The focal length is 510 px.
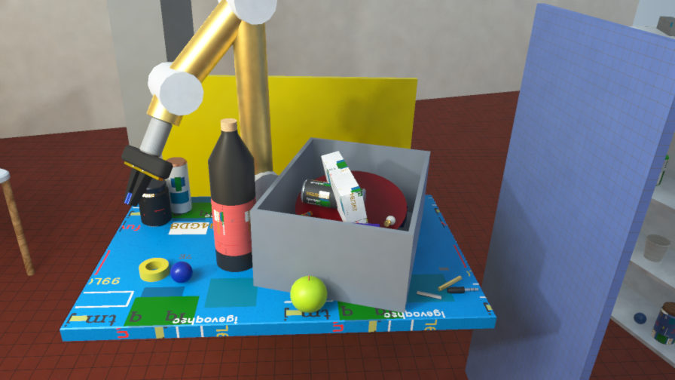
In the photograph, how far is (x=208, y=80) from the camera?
153.9 cm

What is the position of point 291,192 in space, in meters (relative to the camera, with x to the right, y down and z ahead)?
(-0.103, 0.006, 1.157)

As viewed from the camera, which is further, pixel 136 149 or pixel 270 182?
pixel 270 182

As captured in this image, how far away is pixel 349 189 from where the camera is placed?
976 millimetres

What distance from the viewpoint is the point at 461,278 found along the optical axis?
1051 millimetres

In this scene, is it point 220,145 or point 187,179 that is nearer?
point 220,145

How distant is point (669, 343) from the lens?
1.844 meters

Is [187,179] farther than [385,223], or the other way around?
[187,179]

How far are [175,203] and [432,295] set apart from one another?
65.3 cm

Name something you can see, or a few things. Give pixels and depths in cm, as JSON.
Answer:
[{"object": "plug", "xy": [460, 289], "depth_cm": 100.8}, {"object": "can", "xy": [179, 186], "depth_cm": 122.3}, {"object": "ball", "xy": [181, 272], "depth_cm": 99.1}]

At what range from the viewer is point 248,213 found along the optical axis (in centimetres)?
100.9

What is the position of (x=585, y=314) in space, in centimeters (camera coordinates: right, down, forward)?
(49.2, 24.7, 101.3)

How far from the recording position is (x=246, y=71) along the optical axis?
1026 mm

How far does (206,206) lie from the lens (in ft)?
4.269

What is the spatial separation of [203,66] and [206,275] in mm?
417

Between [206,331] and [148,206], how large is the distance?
388mm

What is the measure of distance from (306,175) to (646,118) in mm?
727

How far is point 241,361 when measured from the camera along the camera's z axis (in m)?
1.733
